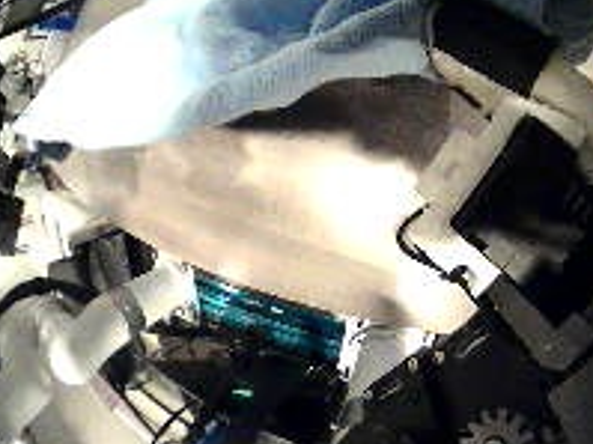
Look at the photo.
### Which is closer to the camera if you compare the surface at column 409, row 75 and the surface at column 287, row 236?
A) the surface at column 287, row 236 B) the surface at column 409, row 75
B

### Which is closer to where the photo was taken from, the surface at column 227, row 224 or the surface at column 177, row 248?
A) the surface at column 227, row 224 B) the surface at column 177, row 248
A

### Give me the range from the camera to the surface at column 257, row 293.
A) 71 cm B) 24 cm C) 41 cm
C

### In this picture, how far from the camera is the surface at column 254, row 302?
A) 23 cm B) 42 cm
B

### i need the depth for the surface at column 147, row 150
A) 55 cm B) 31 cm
B

